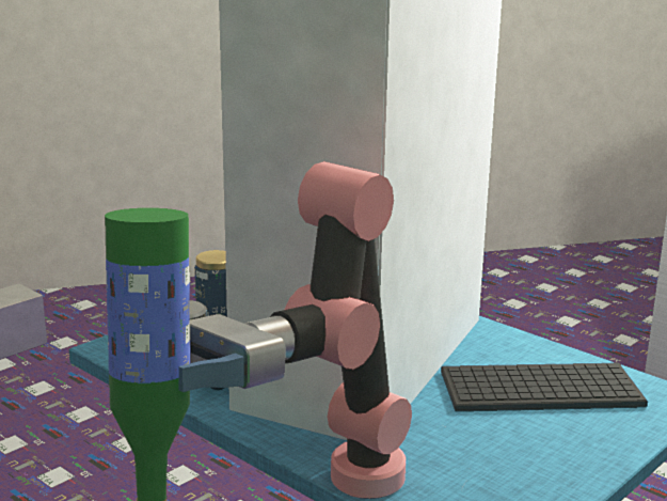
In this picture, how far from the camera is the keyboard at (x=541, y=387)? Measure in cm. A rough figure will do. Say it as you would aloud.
One hundred forty-nine centimetres
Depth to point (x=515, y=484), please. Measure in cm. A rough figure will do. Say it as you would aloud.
One hundred twenty-seven centimetres
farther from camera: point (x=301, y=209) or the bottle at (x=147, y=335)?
Point (x=301, y=209)
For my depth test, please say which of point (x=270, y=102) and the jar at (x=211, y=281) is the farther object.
The jar at (x=211, y=281)
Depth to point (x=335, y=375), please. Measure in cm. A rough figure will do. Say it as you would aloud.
One hundred thirty-five centimetres
